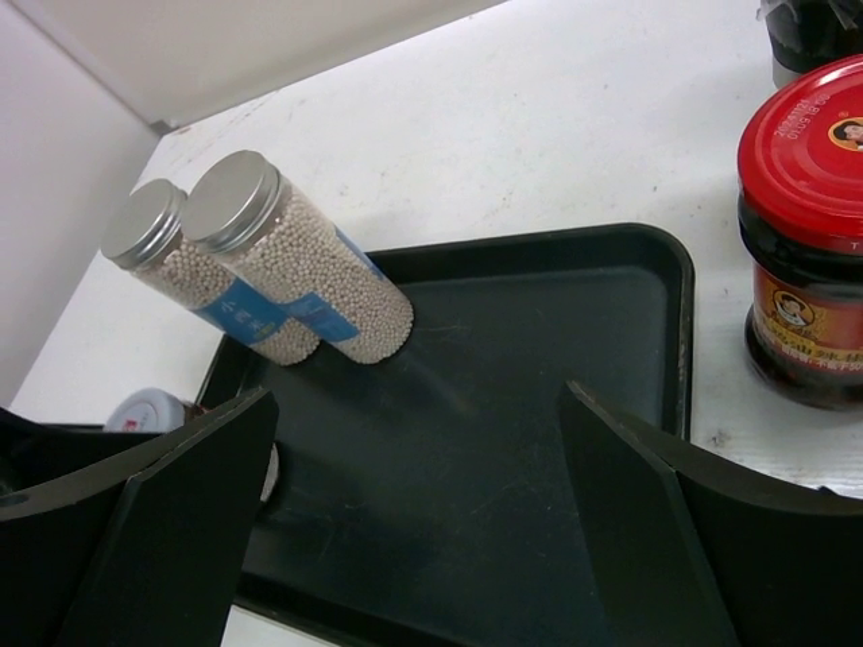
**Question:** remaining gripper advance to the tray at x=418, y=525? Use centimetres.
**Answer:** It's 2.5 cm.

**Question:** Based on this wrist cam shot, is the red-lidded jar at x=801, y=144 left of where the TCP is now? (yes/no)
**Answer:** No.

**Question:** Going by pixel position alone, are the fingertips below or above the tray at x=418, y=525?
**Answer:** In the frame, the fingertips are above the tray at x=418, y=525.

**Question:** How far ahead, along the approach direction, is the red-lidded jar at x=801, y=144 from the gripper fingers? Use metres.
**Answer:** Roughly 0.052 m.

